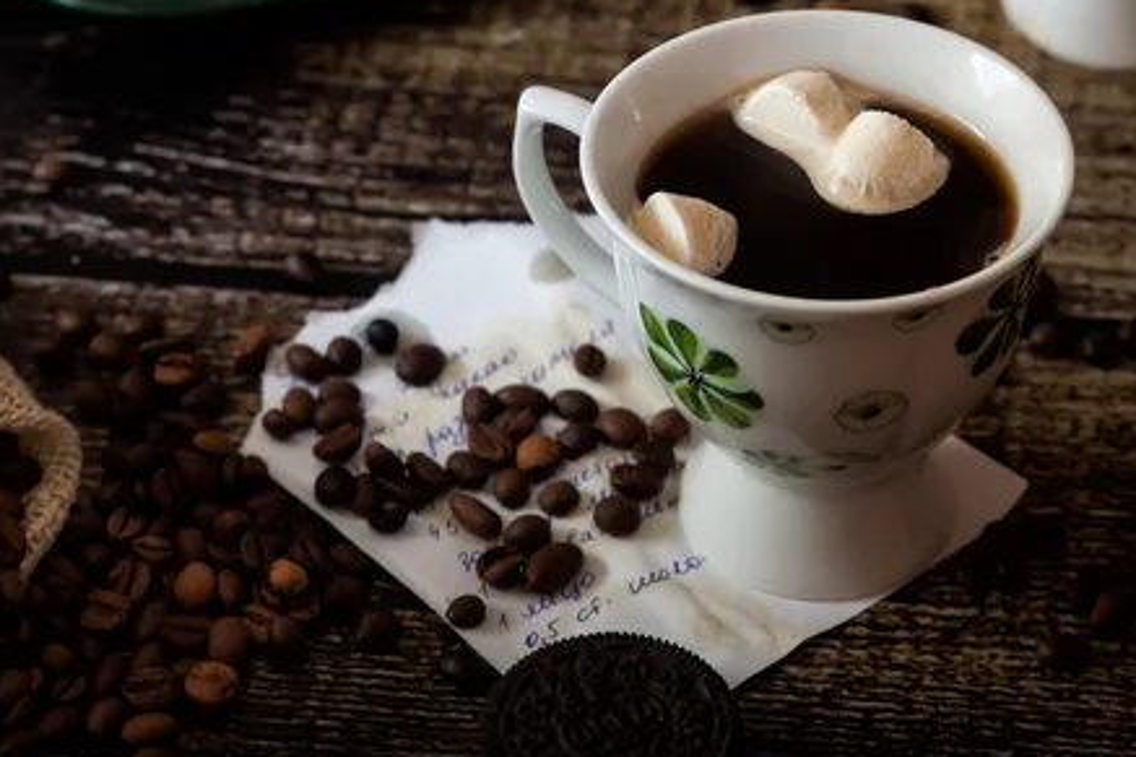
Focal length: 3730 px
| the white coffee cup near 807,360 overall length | 4.2 in |
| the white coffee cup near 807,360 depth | 25.6 in |
